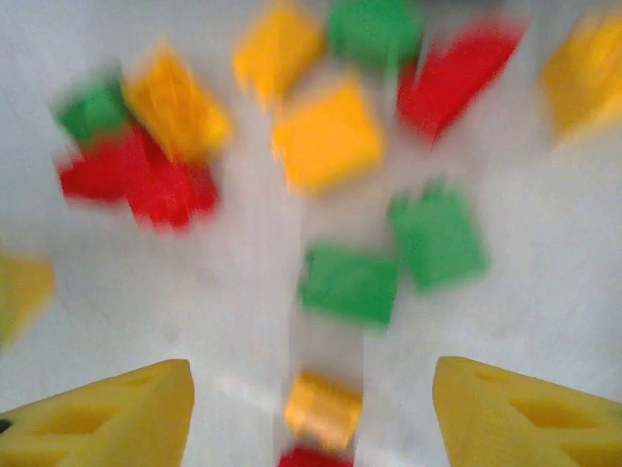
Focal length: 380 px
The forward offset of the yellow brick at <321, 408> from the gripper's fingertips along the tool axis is 0.05 m.
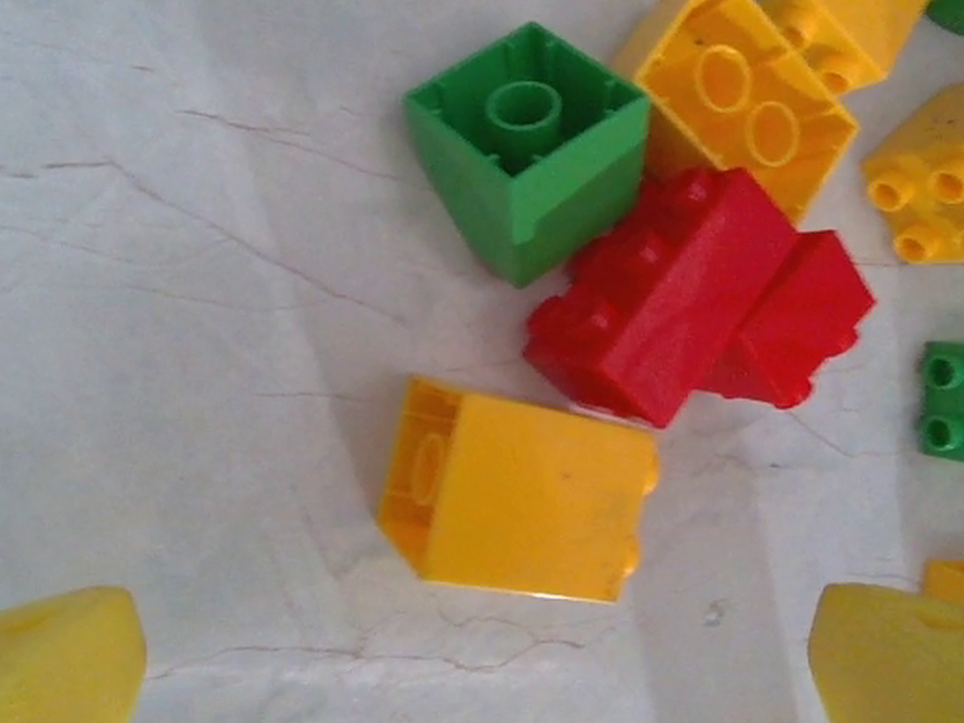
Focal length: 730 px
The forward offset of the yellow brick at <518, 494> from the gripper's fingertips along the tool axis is 0.03 m.
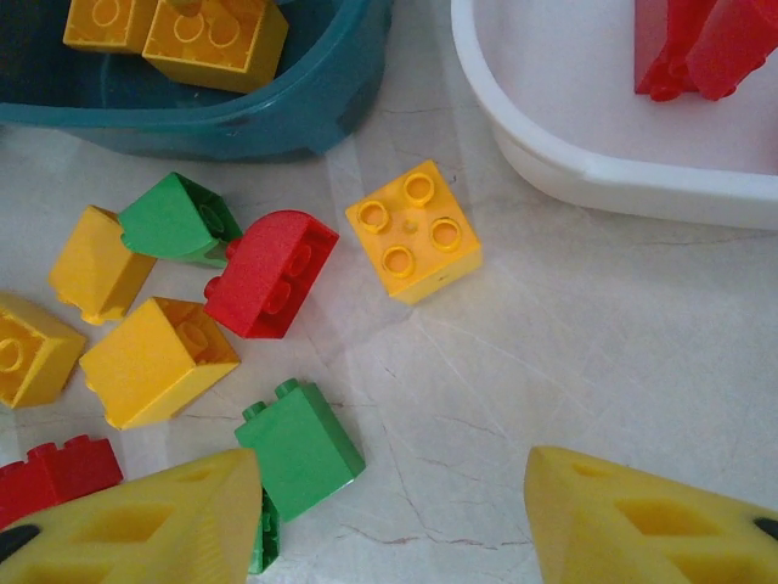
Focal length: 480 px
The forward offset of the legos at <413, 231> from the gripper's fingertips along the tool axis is 0.07 m.
